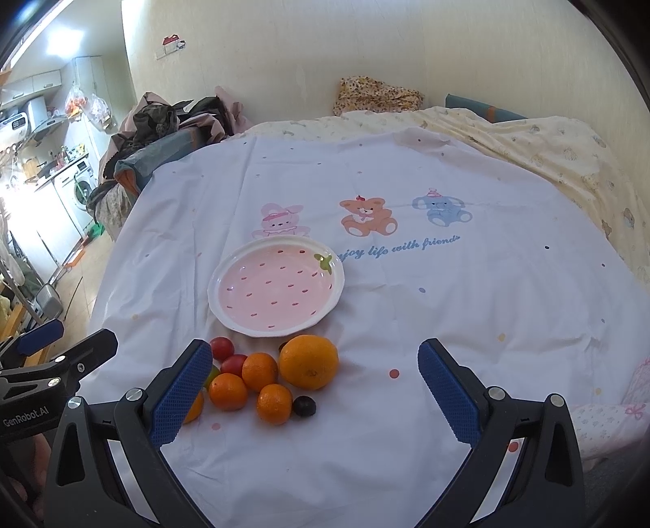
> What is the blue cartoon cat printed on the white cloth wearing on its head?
It's an elephant, wearing a small pink hat.
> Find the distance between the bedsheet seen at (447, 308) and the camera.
The depth is 290 millimeters.
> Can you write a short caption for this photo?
A robot gripper reaches over a bed where colourful fruit lies on a white cloth.
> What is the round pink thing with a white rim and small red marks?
It is a plate decorated to look like a strawberry.
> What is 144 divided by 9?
144 divided by 9 is 16.
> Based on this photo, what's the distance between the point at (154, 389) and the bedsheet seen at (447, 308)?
It's about 319 millimeters.
